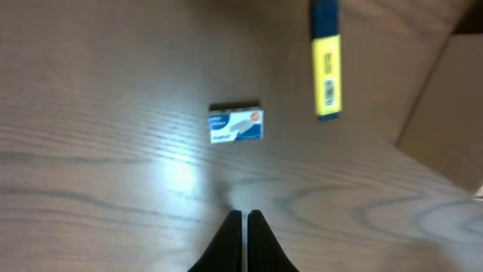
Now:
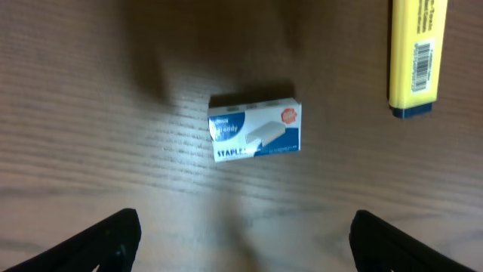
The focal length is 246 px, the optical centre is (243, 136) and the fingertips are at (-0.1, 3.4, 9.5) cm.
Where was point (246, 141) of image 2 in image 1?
[230, 131]
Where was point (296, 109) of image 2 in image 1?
[259, 112]
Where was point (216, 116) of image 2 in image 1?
[213, 115]
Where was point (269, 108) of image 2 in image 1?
[244, 111]
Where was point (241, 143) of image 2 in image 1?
[227, 131]
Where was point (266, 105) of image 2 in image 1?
[242, 110]
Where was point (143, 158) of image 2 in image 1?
[166, 140]
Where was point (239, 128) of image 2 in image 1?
[226, 123]
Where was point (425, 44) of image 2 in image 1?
[329, 80]
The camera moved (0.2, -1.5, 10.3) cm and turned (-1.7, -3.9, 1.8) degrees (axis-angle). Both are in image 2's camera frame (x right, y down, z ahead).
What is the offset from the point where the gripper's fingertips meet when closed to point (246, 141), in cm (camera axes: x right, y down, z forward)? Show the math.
Same point in image 1: (230, 131)
Lens distortion: small
With the camera's turn undone = (230, 131) rotated by (1.7, 3.9, -1.8) degrees = (246, 124)
Shift in y = 124 − 141 = -17 px
Pixels from centre = 124 − 136 = -12 px
Depth = (focal length × move down − pixels from centre × move ahead) / shift = (246 × (-1.5) − (-12) × 10.3) / (-17) = (-369 − (-123.6)) / (-17) = -245.4 / (-17) = 14.4 cm
Right of the camera = (x − centre x) × depth / focal length = (246 − 243) × 14.4 / 246 = 0.2 cm
Down from the camera = (y − centre y) × depth / focal length = (141 − 136) × 14.4 / 246 = 0.3 cm
Offset = (right, down, depth) − fingertips = (0.2, 0.3, 14.4) − (-0.1, 3.4, 9.5) = (0.3, -3.1, 4.9) cm
Between the fingers? no
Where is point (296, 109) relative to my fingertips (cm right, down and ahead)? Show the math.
Same point in image 1: (259, 112)
Lens distortion: small, but the point shifts too little to triangulate reliably
Depth ≈ 13.6 cm
Right of the camera = (x − centre x) × depth / focal length = (296 − 243) × 13.6 / 246 = 2.9 cm
Down from the camera = (y − centre y) × depth / focal length = (109 − 136) × 13.6 / 246 = -1.5 cm
Offset = (right, down, depth) − fingertips = (2.9, -1.5, 13.6) − (-0.1, 3.4, 9.5) = (3.0, -4.9, 4.1) cm
Between the fingers? no
